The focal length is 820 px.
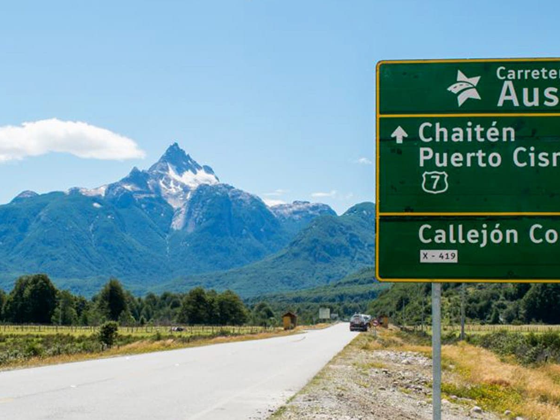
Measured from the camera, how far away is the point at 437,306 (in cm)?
864

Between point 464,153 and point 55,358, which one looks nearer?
point 464,153

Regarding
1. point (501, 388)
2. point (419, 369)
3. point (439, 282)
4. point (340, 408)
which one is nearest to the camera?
point (439, 282)

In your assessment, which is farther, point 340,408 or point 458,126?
point 340,408

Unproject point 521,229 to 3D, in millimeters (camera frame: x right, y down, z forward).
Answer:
(2634, 212, 8901)

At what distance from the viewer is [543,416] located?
2029 centimetres

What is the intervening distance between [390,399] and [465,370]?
13.0 m

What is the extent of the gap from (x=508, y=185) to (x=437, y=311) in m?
1.61

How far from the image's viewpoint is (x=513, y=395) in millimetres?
24440

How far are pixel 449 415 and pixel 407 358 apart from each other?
23550mm

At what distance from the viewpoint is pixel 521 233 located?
350 inches

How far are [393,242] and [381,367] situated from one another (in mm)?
24740

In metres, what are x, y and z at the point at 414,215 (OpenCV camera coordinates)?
(1.47, 0.06, 8.94)

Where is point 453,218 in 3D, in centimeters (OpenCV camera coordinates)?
(190, 9, 895)

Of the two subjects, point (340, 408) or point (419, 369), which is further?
point (419, 369)

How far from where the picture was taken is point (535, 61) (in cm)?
889

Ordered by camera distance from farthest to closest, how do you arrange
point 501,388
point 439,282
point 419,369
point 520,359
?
1. point 520,359
2. point 419,369
3. point 501,388
4. point 439,282

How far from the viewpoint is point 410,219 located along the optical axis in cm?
895

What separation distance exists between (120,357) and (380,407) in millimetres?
20961

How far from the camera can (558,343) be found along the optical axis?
185 ft

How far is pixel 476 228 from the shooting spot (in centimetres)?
895

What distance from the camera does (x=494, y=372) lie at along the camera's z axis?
99.9 feet

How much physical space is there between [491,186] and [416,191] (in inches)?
32.1
